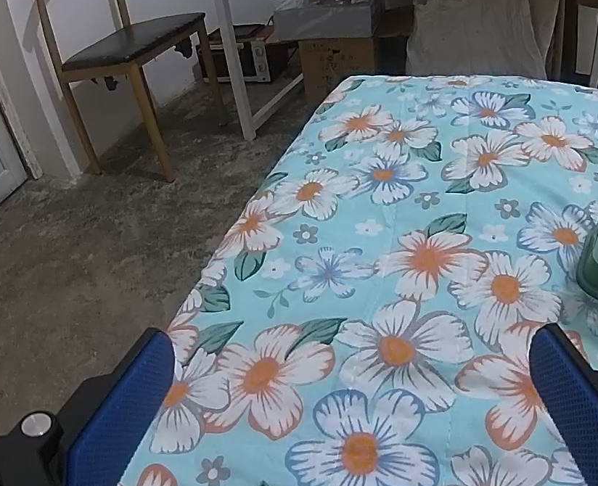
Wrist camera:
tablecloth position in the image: (387, 328)
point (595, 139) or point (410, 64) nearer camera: point (595, 139)
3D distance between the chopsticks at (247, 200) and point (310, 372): no chopsticks visible
